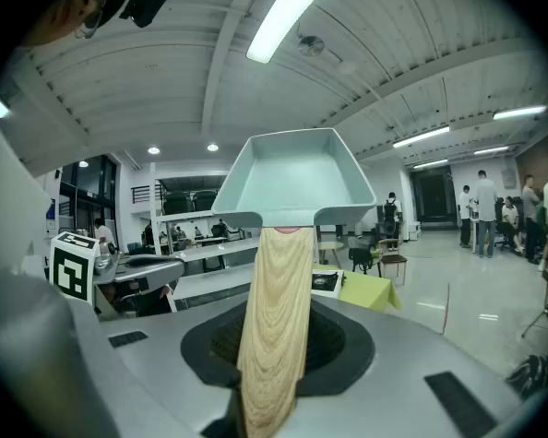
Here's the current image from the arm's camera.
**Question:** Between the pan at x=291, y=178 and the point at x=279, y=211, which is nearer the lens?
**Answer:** the point at x=279, y=211

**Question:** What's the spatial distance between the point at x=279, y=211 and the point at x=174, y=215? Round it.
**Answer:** around 5 feet

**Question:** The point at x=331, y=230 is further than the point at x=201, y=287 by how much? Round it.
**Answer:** around 14 feet

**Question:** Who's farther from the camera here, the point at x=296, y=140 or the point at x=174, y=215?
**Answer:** the point at x=174, y=215

